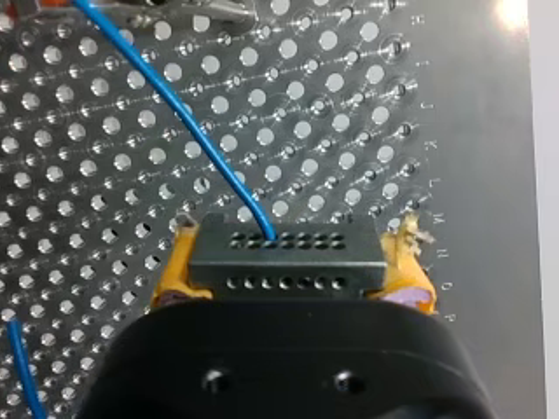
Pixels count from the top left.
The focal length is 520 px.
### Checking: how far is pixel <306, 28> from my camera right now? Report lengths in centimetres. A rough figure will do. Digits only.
26

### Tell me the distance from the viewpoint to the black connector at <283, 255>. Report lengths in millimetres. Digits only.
116

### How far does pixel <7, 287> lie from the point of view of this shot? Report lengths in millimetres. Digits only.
319

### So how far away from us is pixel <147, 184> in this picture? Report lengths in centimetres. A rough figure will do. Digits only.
29

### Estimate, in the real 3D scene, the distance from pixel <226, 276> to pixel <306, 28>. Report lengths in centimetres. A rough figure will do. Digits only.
18

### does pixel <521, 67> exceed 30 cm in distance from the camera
Nope.

